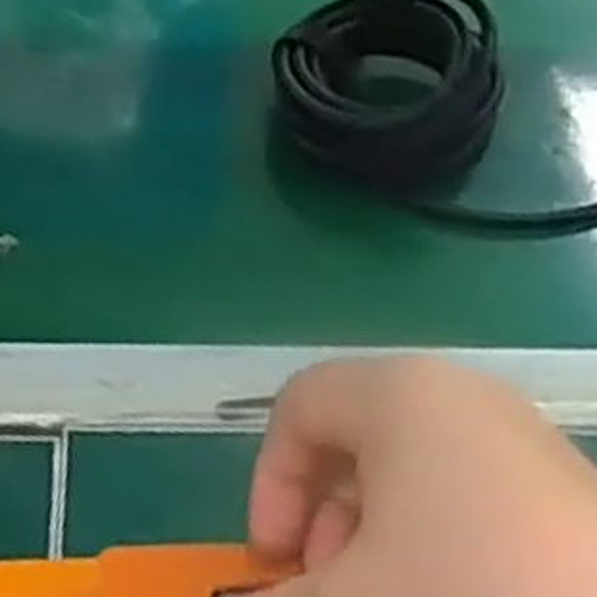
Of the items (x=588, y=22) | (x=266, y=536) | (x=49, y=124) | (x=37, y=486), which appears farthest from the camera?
(x=49, y=124)

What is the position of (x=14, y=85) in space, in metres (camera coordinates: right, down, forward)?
(-0.390, -0.292, 1.666)

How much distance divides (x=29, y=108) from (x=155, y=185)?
232mm

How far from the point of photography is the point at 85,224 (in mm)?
1812

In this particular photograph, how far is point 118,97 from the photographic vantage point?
5.806ft

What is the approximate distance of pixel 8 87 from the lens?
166.2 cm

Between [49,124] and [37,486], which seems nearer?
[37,486]

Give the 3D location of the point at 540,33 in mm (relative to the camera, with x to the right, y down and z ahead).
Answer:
(151, -165, 769)

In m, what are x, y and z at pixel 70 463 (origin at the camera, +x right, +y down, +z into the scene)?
(-0.085, 0.061, 0.461)

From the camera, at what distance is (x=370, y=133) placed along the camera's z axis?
1.967 ft

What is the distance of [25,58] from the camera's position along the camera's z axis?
1.659 m

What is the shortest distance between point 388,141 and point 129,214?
4.179ft

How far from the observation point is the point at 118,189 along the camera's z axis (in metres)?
1.819

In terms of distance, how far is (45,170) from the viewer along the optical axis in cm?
175.3

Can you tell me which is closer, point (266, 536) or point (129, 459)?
point (266, 536)

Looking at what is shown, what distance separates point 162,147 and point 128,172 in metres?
0.064

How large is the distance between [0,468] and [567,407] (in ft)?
0.728

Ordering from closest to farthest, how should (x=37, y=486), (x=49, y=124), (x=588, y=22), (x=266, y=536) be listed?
1. (x=266, y=536)
2. (x=37, y=486)
3. (x=588, y=22)
4. (x=49, y=124)

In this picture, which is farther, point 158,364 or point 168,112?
point 168,112

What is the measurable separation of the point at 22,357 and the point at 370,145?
20.1 centimetres

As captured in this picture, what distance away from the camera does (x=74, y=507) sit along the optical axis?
0.450m

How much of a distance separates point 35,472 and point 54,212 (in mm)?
1367

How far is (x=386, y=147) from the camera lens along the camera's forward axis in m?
0.602
